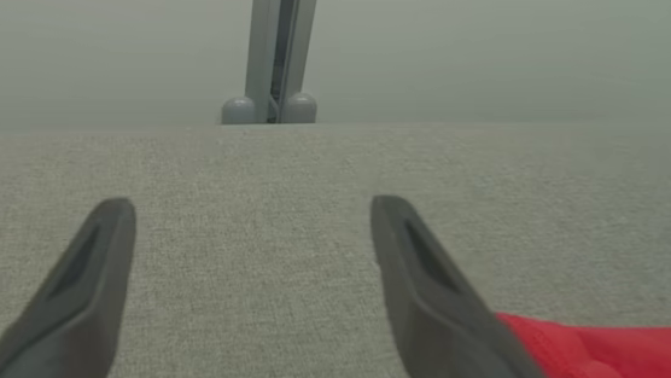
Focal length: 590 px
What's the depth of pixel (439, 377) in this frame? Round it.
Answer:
about 8 centimetres
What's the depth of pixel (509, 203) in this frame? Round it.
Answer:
about 36 centimetres
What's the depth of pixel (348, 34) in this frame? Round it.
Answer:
about 68 centimetres
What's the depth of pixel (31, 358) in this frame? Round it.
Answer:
about 7 centimetres
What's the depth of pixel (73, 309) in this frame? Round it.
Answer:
about 7 centimetres
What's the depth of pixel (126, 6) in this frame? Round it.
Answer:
about 58 centimetres
